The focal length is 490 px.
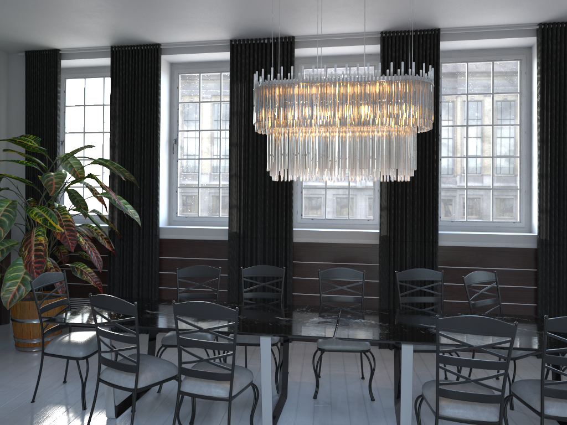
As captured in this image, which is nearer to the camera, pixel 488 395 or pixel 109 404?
pixel 488 395

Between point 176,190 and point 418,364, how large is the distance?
11.0ft

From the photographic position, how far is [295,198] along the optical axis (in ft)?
18.7

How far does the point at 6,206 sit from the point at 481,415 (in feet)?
14.1

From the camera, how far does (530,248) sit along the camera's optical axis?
4898mm

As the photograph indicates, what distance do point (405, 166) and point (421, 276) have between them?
4.62 ft

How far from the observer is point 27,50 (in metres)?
5.90

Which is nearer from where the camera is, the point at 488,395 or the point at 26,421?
the point at 488,395

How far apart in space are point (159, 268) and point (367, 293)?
237 cm

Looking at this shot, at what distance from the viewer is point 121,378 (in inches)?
120

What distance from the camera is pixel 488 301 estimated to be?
4.14m

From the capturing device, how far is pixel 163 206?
5.83 m

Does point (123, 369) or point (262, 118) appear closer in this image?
point (123, 369)

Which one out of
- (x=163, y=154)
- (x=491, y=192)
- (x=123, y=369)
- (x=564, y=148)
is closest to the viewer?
(x=123, y=369)

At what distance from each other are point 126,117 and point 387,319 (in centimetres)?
377

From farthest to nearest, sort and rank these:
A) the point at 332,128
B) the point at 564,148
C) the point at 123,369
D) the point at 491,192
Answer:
the point at 491,192 > the point at 564,148 > the point at 332,128 > the point at 123,369

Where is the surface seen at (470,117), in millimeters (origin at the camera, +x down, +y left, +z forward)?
(-824, -2052, 5372)

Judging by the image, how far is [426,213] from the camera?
503cm

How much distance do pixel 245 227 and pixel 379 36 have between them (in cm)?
249

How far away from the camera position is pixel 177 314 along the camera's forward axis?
2898 mm

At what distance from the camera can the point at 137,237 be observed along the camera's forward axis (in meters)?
5.60

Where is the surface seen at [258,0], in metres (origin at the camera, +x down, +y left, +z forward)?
(-1.70, 0.22, 4.34)

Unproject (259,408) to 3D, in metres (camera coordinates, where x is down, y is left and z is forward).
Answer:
(1.60, 0.17, 3.62)
